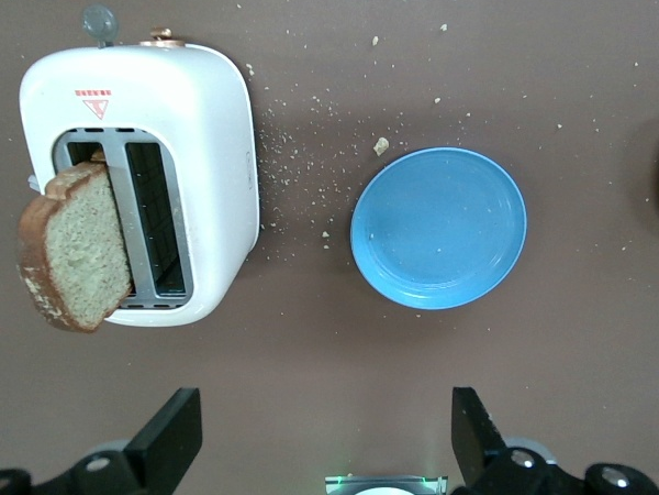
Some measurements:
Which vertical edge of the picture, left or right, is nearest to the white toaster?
Left.

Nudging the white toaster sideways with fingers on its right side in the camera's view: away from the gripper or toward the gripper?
Away from the gripper.

